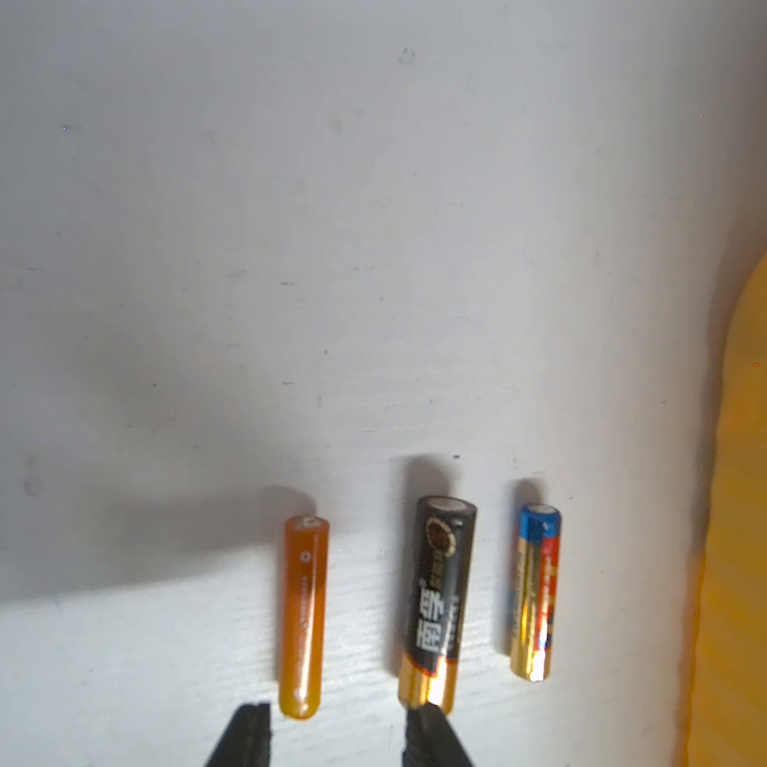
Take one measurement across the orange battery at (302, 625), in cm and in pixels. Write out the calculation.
True span ≈ 4.6 cm
Edge pixels: (298, 720), (307, 516)
Span in the image = sqrt((307 - 298)^2 + (720 - 516)^2) = 204 px
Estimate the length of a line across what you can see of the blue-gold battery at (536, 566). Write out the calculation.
True span ≈ 4.4 cm
Edge pixels: (529, 680), (541, 504)
Span in the image = sqrt((541 - 529)^2 + (680 - 504)^2) = 176 px
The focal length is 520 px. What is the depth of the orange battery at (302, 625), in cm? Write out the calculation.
Distance from the camera = focal length * true span / span in the image = 520 * 4.6 / 204 = 11.7 cm
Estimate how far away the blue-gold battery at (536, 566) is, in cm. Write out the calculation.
Distance from the camera = focal length * true span / span in the image = 520 * 4.4 / 176 = 13.0 cm
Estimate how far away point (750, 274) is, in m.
0.138
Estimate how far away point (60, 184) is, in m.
0.100
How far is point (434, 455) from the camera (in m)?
0.127
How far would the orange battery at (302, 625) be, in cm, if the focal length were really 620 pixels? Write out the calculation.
Distance from the camera = focal length * true span / span in the image = 620 * 4.6 / 204 = 14.0 cm
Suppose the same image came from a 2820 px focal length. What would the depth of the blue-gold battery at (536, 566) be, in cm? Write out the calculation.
Distance from the camera = focal length * true span / span in the image = 2820 * 4.4 / 176 = 70.5 cm
